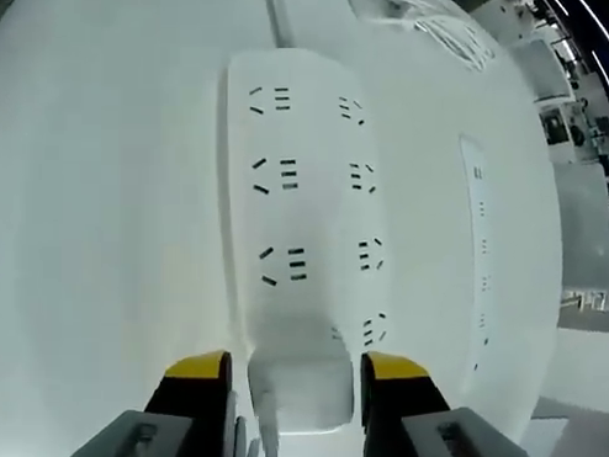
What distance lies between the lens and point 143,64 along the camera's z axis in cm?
12.9

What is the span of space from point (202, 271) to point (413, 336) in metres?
0.17

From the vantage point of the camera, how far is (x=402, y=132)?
20.5 centimetres

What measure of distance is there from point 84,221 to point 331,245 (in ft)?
0.47

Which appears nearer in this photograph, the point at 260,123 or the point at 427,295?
the point at 260,123

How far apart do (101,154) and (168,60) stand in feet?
0.26

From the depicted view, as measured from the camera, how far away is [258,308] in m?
0.13

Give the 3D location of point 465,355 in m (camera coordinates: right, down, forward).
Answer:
(0.182, 0.139, 0.224)

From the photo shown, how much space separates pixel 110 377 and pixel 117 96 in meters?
0.18

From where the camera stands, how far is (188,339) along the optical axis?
13.0 cm

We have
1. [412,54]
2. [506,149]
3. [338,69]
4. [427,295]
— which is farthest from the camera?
[506,149]

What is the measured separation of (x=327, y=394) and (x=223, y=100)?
169 millimetres

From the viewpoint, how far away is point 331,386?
0.245ft

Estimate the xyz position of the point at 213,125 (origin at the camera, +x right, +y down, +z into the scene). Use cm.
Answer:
(-5.6, -6.5, 14.6)

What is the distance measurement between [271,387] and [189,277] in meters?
0.09

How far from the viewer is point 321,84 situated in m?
0.14

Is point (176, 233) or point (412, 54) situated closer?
point (176, 233)

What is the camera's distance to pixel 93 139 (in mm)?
115

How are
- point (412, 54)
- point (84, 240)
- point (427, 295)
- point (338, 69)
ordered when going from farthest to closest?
point (412, 54)
point (427, 295)
point (338, 69)
point (84, 240)

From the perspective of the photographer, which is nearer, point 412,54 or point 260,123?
point 260,123

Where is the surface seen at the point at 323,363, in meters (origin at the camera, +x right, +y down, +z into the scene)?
(0.007, 0.044, 0.077)

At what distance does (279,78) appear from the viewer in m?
0.13

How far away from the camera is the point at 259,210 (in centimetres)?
12.7
